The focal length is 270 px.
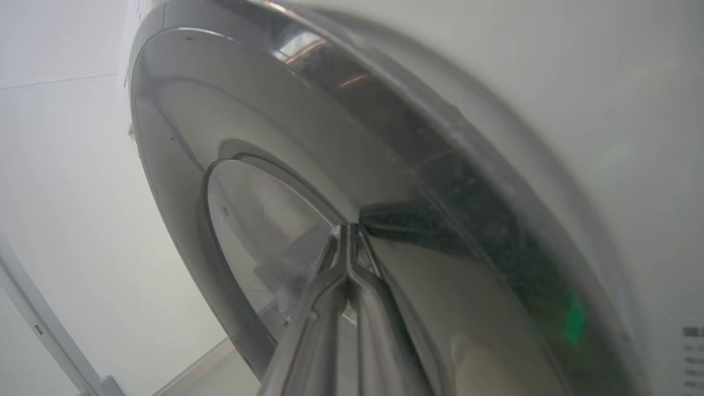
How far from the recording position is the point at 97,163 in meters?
0.740

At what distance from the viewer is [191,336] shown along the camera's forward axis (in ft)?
3.568

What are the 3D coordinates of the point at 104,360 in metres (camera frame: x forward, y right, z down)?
(0.877, -0.842, 0.563)

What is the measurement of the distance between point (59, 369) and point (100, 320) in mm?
170

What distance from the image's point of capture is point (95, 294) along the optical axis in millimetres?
891

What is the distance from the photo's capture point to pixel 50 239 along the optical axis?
2.685 feet

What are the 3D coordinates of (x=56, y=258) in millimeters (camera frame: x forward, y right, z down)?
(829, -951, 202)

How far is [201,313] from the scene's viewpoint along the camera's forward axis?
1.126 m

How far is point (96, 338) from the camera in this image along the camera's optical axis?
87.3cm

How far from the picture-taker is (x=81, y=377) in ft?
2.703

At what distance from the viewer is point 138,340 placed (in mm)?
960

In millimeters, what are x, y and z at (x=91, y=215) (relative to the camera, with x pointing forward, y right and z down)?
(890, -881, 67)

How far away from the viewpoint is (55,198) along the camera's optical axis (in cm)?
77.9
